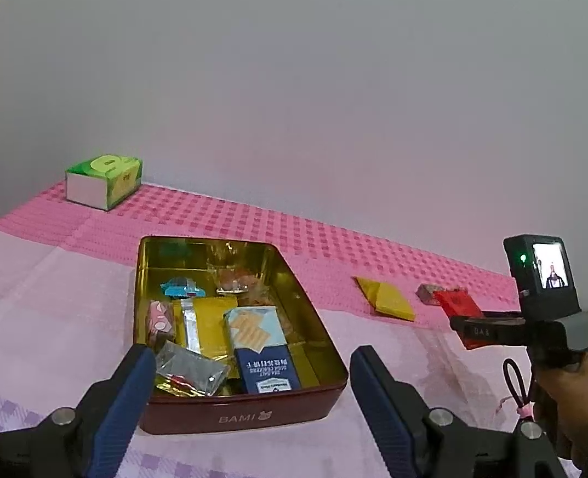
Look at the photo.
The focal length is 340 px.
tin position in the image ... (315, 317)
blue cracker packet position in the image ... (259, 350)
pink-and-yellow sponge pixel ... not in this picture
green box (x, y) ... (104, 174)
